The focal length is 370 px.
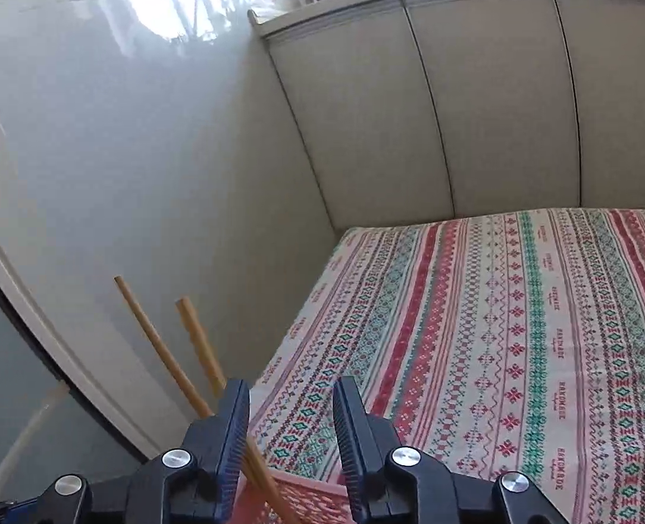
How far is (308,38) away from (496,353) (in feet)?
3.020

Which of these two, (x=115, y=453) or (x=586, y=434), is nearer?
(x=586, y=434)

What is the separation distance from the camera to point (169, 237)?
1.941ft

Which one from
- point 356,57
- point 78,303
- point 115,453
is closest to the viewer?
point 78,303

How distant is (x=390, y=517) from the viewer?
2.36 inches

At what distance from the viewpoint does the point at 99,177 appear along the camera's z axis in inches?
18.21

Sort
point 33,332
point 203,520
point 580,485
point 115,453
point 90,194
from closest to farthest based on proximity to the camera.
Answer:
point 203,520 < point 580,485 < point 33,332 < point 115,453 < point 90,194

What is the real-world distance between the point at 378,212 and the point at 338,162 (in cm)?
20.0

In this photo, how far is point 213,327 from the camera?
2.221 ft

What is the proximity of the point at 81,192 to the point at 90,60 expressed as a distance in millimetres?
228

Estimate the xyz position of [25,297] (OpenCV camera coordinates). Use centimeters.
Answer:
(-26.5, 2.5, 24.7)

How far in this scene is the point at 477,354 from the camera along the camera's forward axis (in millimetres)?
346

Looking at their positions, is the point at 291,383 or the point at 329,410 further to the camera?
the point at 291,383

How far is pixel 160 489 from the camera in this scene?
0.190ft

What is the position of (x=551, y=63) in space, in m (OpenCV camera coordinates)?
(0.597, -0.522, 0.703)

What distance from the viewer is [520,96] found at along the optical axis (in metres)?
0.788

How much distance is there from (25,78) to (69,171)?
6.45 inches

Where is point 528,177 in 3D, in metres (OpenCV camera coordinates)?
(0.586, -0.250, 0.904)

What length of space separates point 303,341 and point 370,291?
0.380 ft

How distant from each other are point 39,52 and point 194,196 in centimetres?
40.0

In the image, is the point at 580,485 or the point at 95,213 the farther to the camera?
the point at 95,213

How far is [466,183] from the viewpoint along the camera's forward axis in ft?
3.241

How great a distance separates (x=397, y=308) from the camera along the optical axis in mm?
442
